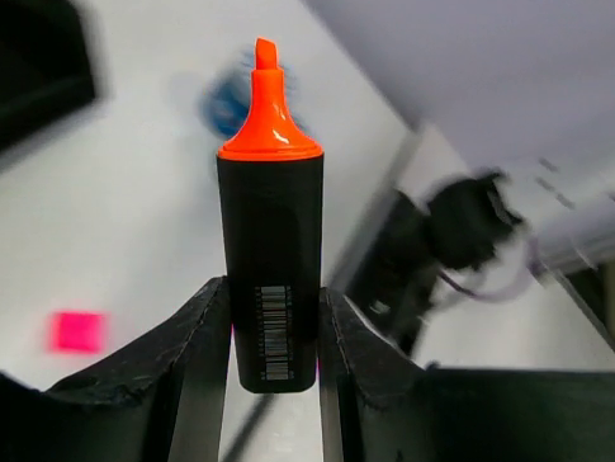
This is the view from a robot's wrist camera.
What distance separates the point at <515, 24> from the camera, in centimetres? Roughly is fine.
I'd estimate 65cm.

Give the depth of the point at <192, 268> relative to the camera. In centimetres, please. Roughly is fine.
Around 41cm.

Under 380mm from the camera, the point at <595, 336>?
No

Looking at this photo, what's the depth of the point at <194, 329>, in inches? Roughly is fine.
Its depth is about 4in.

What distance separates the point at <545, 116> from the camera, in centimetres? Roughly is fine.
70cm from the camera.

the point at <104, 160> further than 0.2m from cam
Yes

